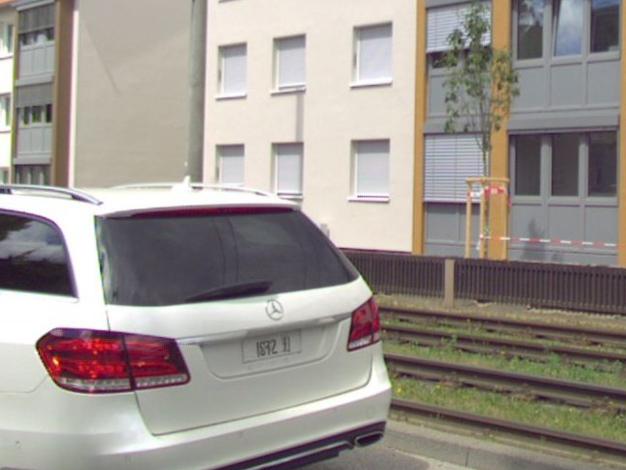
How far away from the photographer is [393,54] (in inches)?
860

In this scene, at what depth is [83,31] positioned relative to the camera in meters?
32.3

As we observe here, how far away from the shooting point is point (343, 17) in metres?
23.0

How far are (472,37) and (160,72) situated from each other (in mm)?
19505

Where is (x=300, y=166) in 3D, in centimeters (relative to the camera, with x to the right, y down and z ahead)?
(-27, -170, 2450)

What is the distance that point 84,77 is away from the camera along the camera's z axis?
32453 mm

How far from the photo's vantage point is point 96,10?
32.6 m

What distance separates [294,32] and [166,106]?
11327mm

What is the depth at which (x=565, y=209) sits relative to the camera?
707 inches

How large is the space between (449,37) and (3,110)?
24.3m

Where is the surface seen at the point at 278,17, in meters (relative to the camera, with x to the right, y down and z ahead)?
(-0.86, -5.45, 24.76)

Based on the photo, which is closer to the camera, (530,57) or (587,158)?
(587,158)

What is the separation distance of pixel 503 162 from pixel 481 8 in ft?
11.8

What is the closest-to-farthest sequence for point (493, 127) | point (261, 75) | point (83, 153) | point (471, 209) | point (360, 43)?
point (471, 209) → point (493, 127) → point (360, 43) → point (261, 75) → point (83, 153)

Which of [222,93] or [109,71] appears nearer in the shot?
[222,93]

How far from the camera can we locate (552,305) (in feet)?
40.1

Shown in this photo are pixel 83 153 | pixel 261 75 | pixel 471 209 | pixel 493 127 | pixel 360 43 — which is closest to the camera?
pixel 471 209

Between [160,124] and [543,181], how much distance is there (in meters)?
18.1

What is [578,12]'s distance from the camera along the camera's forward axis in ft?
63.5

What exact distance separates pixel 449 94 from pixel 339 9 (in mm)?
4505

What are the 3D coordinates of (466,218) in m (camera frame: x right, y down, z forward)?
(3.20, -0.33, 19.77)

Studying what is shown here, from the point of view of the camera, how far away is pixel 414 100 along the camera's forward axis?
21.3 metres

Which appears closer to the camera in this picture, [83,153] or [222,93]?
[222,93]
